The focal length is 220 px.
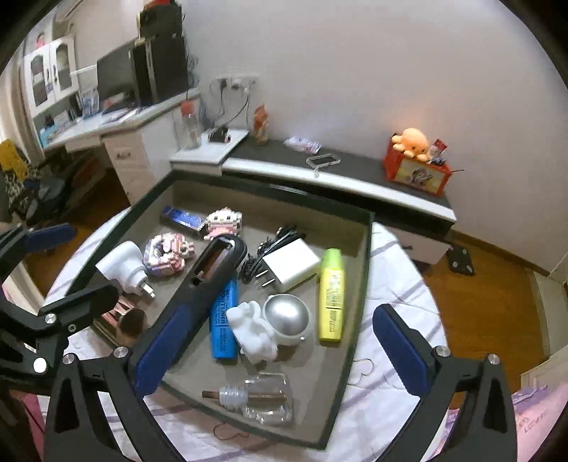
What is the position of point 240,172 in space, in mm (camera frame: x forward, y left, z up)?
(968, 179, 328)

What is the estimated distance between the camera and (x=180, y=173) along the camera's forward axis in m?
0.28

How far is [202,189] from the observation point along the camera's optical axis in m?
0.29

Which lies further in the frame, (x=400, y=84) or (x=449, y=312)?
(x=449, y=312)

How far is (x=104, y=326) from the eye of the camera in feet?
0.48

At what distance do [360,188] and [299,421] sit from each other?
906 mm

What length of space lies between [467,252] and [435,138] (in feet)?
2.84

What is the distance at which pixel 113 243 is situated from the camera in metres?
0.21

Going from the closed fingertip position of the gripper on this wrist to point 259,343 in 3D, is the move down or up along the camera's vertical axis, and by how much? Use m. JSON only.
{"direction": "down", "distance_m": 0.034}

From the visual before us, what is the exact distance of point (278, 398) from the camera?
0.14 metres

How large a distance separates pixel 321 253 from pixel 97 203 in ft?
6.91

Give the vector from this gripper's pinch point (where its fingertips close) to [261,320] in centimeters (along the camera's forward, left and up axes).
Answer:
(2.2, 1.4, -1.9)

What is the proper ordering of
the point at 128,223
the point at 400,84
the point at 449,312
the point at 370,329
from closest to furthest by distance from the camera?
the point at 370,329
the point at 128,223
the point at 400,84
the point at 449,312

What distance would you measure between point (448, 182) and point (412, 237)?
20.81 inches

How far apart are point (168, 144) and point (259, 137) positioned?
1.593 feet

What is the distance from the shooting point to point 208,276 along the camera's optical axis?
20.0cm

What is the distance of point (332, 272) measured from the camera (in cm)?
22.4

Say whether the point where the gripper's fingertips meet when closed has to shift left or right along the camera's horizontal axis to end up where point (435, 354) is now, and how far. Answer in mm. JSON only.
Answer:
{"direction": "right", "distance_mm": 62}

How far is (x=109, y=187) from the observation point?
5.192ft

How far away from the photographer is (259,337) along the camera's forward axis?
14.6 cm

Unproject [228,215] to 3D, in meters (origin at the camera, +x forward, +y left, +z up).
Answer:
(0.258, 0.061, 0.034)

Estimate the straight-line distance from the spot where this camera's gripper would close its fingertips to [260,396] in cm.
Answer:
8.8

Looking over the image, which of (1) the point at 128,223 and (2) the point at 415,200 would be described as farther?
(2) the point at 415,200

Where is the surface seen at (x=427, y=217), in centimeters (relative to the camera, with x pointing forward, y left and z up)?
(86.0, -69.6, 12.2)

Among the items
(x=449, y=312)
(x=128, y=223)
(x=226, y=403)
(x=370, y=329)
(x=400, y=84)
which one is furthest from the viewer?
(x=449, y=312)

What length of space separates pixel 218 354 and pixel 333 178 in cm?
89.3

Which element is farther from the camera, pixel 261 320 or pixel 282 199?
pixel 282 199
